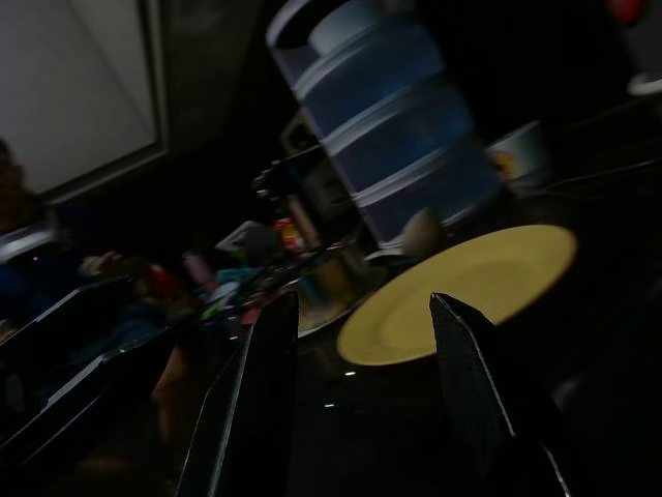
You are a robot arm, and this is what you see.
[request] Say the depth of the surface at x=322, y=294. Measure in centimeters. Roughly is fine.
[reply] 52 centimeters
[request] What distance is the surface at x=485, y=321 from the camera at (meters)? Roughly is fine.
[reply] 0.09 meters
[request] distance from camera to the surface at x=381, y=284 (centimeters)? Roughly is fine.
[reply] 56 centimeters
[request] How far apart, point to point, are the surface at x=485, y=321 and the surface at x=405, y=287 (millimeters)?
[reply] 350 millimeters
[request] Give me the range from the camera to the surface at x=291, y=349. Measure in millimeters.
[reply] 87 millimeters
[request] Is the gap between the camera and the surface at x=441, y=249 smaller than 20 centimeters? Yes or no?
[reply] no
